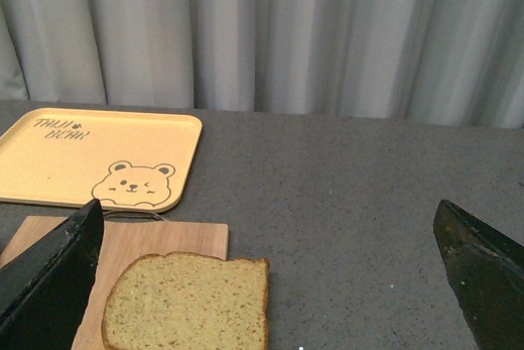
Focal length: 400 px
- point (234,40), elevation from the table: 13.7 centimeters
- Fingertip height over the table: 28.3 centimeters
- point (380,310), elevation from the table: 0.0 centimeters
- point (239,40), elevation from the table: 13.7 centimeters
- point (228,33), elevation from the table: 14.9 centimeters
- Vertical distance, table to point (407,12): 18.7 centimeters
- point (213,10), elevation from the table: 18.3 centimeters
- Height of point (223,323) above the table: 2.7 centimeters
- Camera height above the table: 35.3 centimeters
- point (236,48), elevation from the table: 12.4 centimeters
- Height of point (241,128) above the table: 0.0 centimeters
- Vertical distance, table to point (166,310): 2.7 centimeters
